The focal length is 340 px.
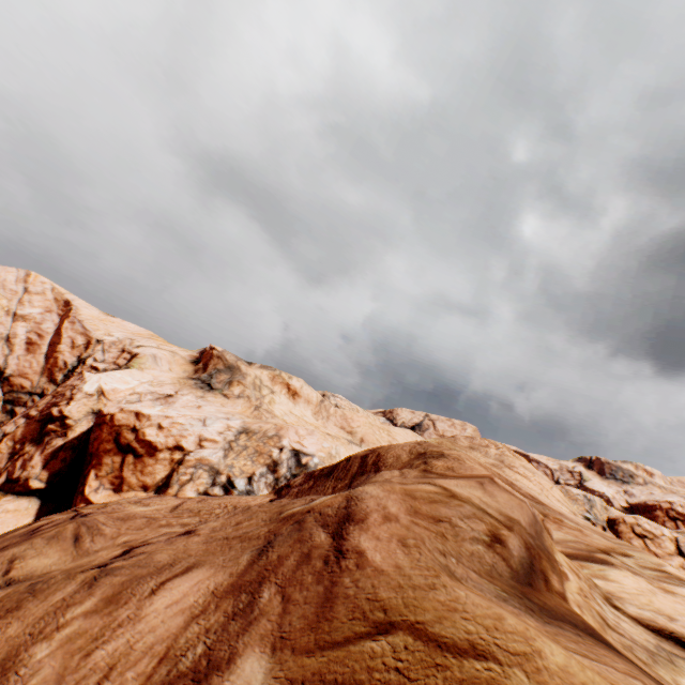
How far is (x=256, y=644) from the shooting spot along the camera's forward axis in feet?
13.1

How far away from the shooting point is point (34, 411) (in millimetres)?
26422

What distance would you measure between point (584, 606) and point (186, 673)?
19.3 ft

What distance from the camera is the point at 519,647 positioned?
3314 millimetres

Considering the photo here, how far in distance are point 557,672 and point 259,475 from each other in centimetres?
2220

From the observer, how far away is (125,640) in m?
4.05

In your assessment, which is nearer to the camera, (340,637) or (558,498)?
(340,637)

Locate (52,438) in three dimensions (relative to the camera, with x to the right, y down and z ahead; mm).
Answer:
(-20604, 6817, 24375)

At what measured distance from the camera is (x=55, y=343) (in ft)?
112

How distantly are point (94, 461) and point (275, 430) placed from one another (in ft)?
39.2

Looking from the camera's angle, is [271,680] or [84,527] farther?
[84,527]

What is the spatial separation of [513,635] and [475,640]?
0.39 metres

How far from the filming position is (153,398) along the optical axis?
3030 centimetres

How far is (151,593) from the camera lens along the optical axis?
4727 millimetres

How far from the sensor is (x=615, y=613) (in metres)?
5.80

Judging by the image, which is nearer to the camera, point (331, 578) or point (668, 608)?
point (331, 578)

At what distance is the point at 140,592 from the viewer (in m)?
4.71

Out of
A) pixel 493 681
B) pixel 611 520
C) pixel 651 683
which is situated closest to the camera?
pixel 493 681

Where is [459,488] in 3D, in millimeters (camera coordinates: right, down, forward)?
(2561, 3193, 7484)

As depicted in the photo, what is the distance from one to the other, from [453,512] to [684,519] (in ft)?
345

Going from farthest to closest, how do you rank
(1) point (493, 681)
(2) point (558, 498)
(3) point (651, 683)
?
(2) point (558, 498), (3) point (651, 683), (1) point (493, 681)

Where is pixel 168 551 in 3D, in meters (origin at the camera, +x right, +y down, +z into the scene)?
(-3.06, 3.68, 6.02)

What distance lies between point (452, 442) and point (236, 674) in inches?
540
